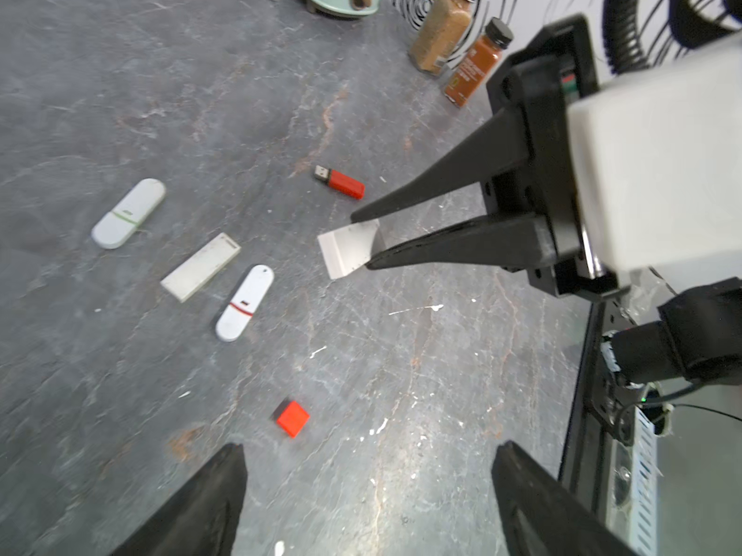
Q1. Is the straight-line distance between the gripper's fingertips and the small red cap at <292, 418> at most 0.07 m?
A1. nope

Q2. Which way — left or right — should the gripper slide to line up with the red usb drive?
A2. left

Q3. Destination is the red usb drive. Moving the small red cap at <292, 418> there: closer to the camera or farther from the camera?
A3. farther

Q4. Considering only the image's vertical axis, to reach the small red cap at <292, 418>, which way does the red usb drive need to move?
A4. down

